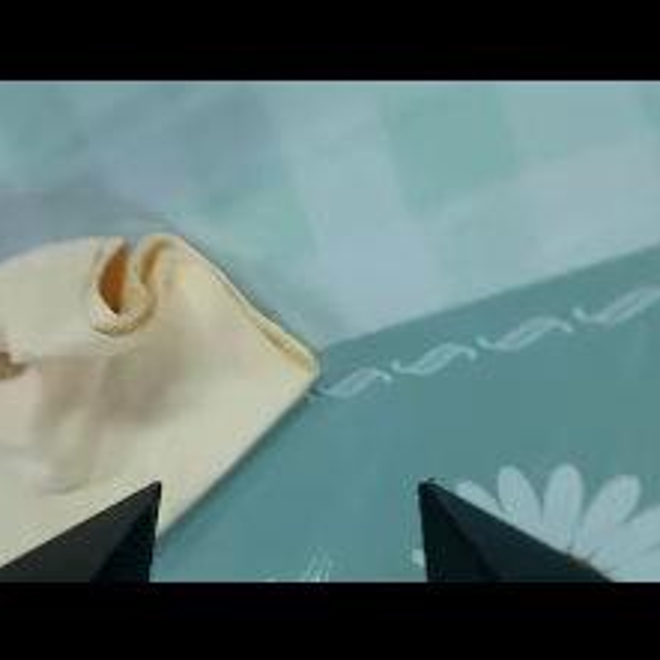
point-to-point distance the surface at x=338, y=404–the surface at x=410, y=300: 6 centimeters
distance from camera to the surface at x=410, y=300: 29 centimeters
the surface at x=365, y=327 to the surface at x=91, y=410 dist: 16 centimeters
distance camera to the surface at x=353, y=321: 30 centimeters
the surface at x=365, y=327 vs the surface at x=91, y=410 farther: The surface at x=91, y=410
